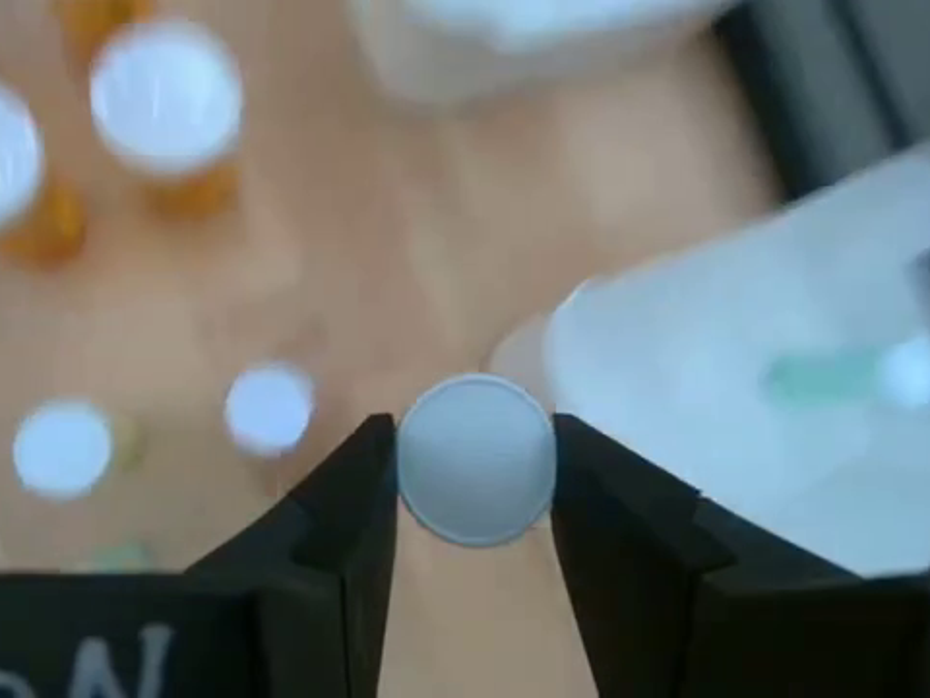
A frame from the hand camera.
The breadth of the white cap near (475,437) is about 2.3 cm.
Seen from the camera, the whitish cap near (62,443) lies at a depth of 17.9 cm.
From the viewpoint of this photo, the white cap near (475,437) is 9.5 cm away.
Between the white plastic bin near (454,49) and the small bottle near (165,84), the object deeper in the scene is the white plastic bin.
